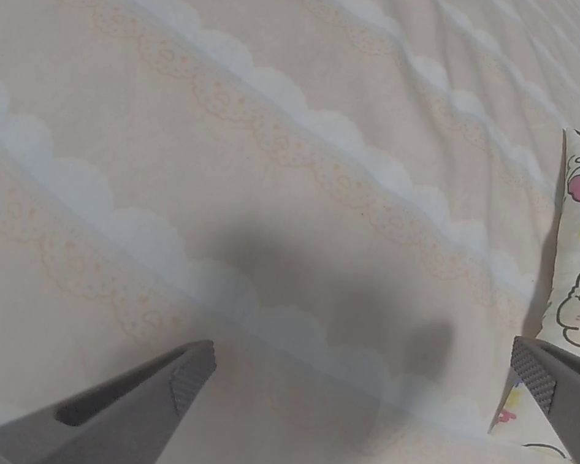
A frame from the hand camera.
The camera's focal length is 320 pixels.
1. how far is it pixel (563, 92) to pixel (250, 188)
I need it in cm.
28.4 cm.
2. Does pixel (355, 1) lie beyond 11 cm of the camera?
Yes.
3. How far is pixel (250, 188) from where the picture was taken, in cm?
11.5 cm.
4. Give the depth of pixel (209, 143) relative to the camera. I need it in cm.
11.3 cm.
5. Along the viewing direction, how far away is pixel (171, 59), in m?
0.115 m.
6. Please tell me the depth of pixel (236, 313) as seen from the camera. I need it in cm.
10.5 cm.
